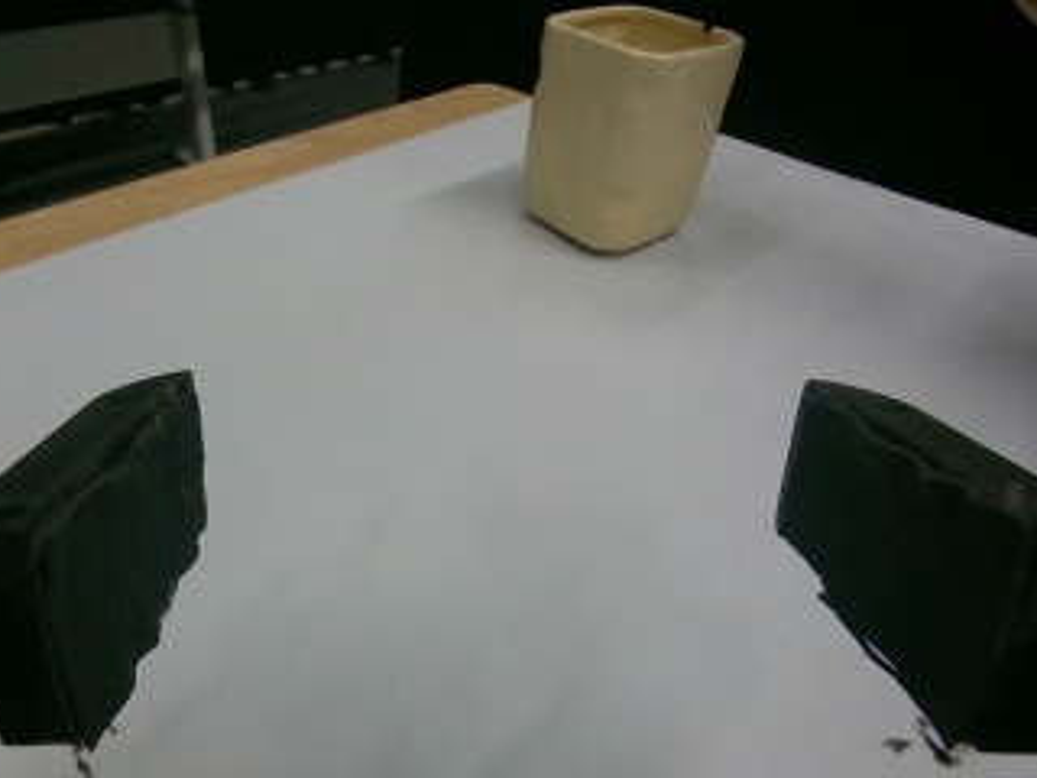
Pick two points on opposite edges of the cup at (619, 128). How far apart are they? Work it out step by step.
Real size ≈ 9.8 cm
Edge pixels: (537, 104), (708, 154)
Size in the image = √((708 − 537)² + (154 − 104)²) = 178 px
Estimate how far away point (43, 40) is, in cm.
148.9
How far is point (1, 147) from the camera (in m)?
1.88
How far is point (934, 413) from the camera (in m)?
0.32
